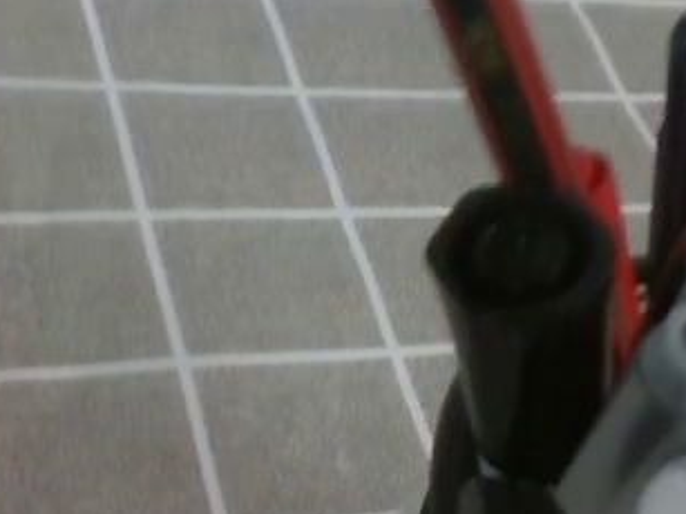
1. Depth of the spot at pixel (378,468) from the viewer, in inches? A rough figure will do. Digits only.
10
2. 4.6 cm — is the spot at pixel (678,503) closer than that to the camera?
no
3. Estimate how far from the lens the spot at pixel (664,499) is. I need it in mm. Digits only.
115
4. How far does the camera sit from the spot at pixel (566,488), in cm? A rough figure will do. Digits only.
13
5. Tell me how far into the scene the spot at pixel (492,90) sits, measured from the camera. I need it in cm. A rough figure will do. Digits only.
12
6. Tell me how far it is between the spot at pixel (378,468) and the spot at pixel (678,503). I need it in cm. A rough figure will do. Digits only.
15
